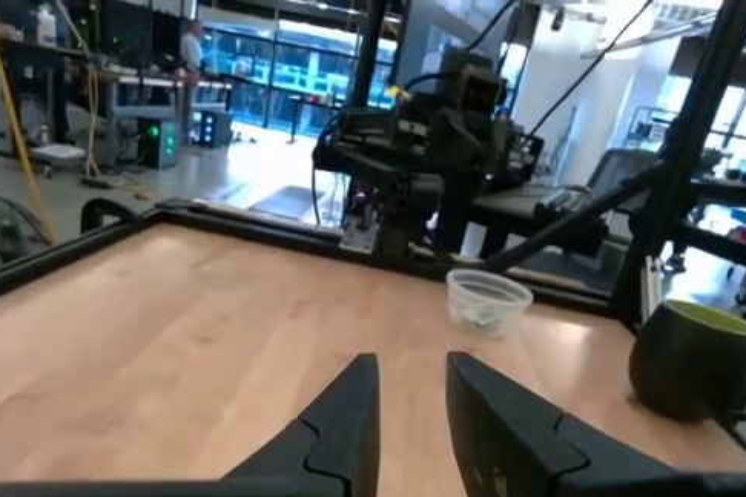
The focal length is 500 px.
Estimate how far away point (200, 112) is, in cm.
507.7
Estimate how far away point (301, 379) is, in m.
0.433
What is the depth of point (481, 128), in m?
0.576
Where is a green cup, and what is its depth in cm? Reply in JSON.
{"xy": [699, 361], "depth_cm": 46.1}
